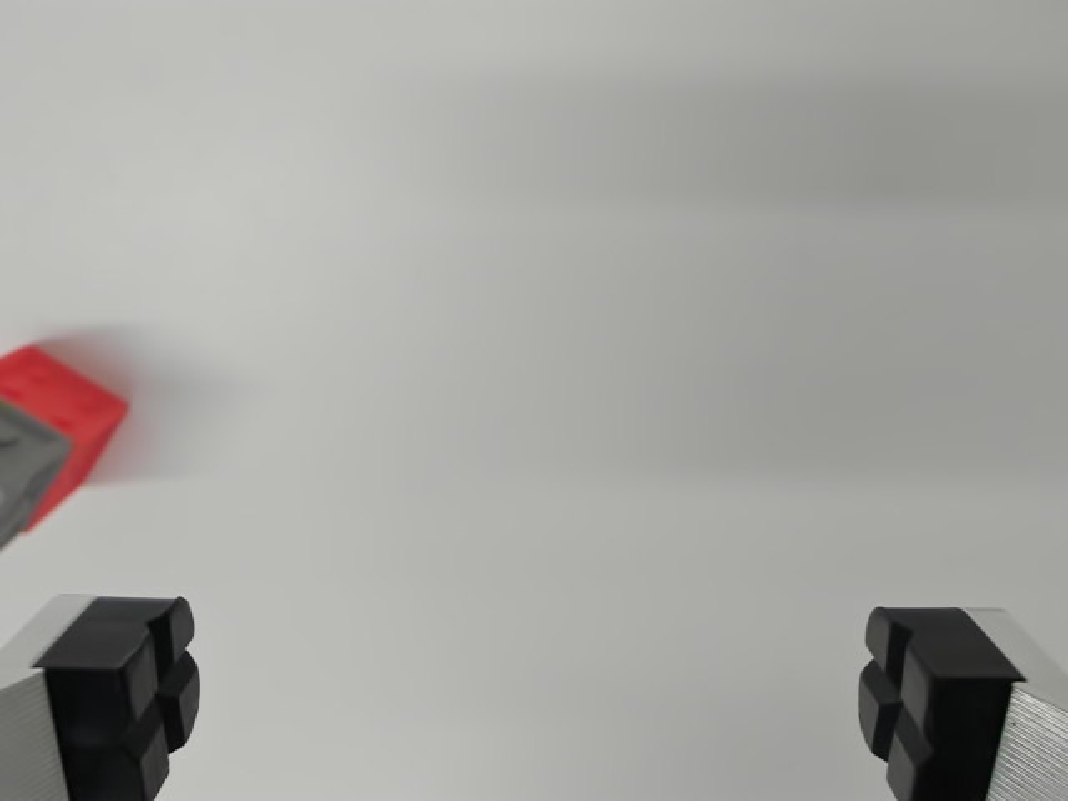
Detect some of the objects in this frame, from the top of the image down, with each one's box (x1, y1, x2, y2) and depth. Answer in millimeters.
- red block: [0, 347, 128, 527], 385 mm
- gray block: [0, 400, 72, 547], 344 mm

